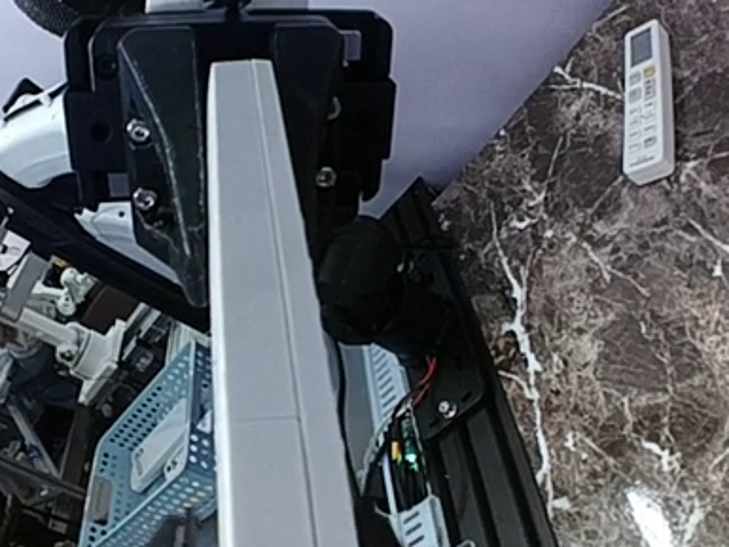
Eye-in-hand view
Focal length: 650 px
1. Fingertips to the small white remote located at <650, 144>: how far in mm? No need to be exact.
422
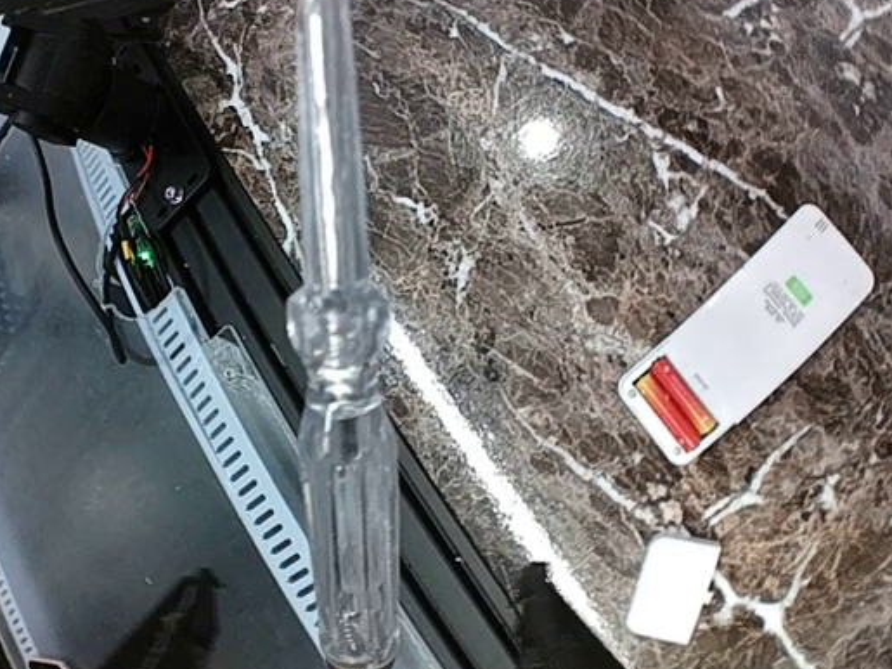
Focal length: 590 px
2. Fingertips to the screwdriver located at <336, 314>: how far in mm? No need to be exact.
56
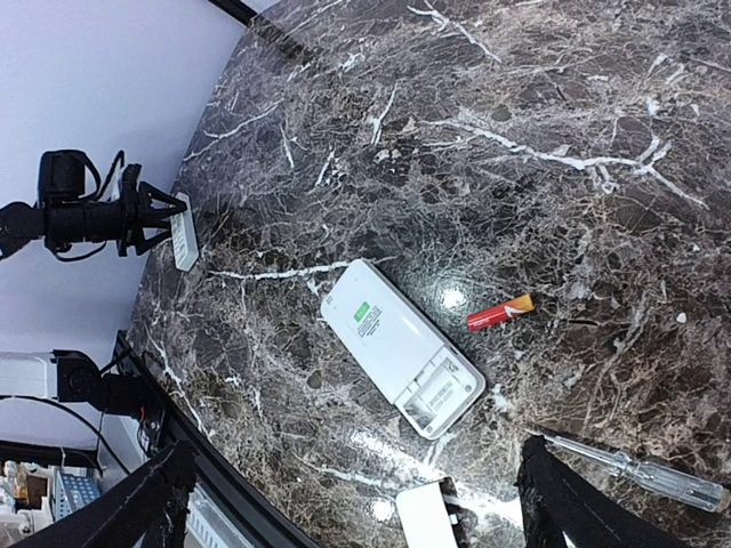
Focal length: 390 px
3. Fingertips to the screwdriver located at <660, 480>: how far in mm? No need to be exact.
177
